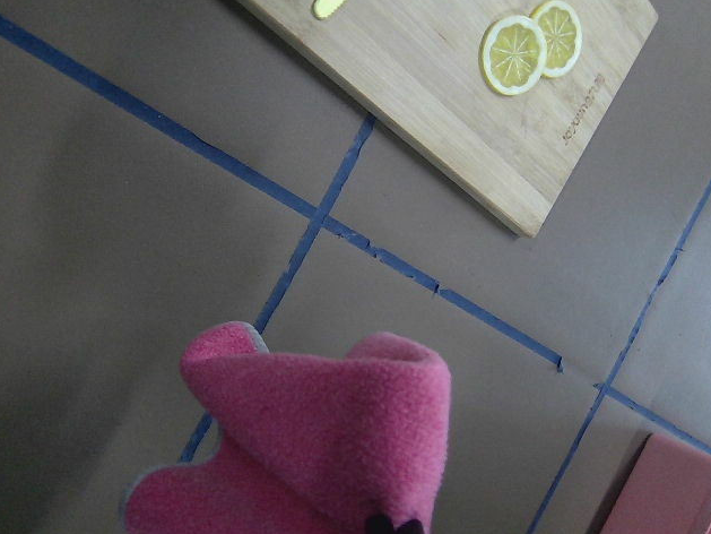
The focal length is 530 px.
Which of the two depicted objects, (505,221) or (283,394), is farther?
(505,221)

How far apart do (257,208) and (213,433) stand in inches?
6.63

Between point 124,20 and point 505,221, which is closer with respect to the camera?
point 124,20

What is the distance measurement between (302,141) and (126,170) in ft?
0.39

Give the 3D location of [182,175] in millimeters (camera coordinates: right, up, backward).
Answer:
(-112, 59, -342)

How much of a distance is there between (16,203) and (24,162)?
24 millimetres

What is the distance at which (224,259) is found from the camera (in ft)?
1.20

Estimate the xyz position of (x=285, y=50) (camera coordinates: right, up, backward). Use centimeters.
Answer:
(-4.7, 14.6, -35.5)

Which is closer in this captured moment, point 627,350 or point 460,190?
point 460,190

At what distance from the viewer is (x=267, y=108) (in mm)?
357

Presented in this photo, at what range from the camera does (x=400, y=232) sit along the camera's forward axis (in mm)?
423

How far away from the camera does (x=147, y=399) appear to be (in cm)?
36.2

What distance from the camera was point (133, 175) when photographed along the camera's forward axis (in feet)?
1.08

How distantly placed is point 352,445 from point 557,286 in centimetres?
41.7

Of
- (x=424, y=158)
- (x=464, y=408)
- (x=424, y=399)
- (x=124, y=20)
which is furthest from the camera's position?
(x=464, y=408)

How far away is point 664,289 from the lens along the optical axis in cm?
58.6

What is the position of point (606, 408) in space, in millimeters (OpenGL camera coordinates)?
(280, -159, -585)

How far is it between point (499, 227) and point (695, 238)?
288 millimetres

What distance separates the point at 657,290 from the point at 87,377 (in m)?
0.56

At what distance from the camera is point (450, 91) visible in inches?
15.71

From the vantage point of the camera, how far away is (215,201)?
1.165ft

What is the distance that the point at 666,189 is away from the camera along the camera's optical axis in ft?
1.81

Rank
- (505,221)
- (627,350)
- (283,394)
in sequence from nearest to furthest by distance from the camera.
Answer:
(283,394) → (505,221) → (627,350)
